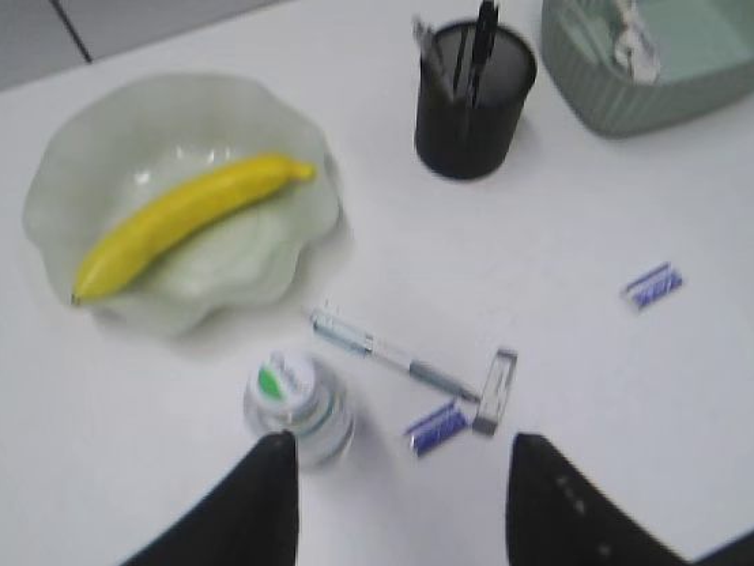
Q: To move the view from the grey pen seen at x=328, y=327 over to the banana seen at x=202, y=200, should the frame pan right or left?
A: Left
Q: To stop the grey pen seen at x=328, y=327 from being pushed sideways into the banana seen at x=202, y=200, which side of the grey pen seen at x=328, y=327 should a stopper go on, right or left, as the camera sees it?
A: Left
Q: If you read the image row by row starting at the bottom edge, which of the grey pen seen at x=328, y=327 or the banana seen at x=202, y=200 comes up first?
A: The grey pen
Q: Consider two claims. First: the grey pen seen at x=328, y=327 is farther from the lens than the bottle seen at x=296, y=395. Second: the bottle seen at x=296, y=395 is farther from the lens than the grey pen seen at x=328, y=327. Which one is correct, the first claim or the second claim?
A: The first claim
